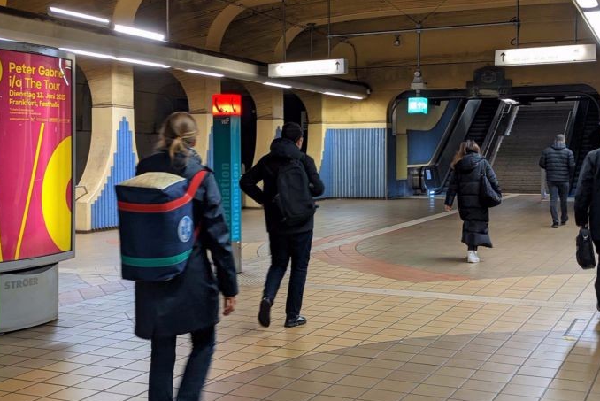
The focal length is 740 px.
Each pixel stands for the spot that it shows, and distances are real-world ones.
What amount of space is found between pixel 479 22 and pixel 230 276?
1503 centimetres

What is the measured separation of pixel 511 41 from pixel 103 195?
10.5 m

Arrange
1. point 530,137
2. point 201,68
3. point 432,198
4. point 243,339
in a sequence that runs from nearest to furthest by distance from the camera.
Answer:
point 243,339
point 201,68
point 432,198
point 530,137

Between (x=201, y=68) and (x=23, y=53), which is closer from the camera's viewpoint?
(x=23, y=53)

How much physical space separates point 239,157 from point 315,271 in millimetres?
1627

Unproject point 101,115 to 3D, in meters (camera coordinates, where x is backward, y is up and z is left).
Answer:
(-13.08, 1.50, 3.51)

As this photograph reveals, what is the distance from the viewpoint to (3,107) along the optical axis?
213 inches

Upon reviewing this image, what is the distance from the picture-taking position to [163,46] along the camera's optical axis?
36.6 feet

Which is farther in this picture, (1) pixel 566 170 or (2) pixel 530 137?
(2) pixel 530 137

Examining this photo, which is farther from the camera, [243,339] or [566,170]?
[566,170]

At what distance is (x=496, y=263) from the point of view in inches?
353

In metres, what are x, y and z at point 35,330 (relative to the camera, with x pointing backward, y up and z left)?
(-5.70, -1.00, 2.03)

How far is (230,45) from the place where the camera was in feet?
56.0

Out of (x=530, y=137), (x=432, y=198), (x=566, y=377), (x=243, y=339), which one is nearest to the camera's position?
(x=566, y=377)

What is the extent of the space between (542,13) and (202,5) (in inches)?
286

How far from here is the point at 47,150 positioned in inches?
226

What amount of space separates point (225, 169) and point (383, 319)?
2.71 metres

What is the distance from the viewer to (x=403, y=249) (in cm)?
1035

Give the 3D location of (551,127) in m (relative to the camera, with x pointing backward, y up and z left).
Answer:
(-25.98, 2.55, -8.84)

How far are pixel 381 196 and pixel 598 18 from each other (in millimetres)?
12829

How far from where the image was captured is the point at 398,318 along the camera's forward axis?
606 centimetres

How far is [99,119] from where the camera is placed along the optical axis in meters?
13.1

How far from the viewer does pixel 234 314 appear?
20.6 ft
